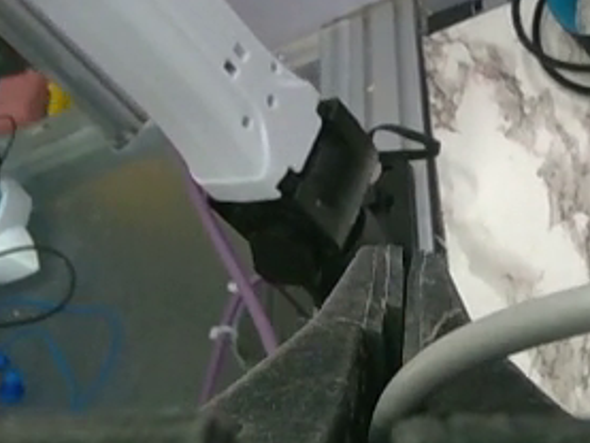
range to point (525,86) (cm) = 58
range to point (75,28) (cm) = 36
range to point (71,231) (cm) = 78
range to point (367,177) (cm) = 47
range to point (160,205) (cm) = 73
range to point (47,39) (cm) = 75
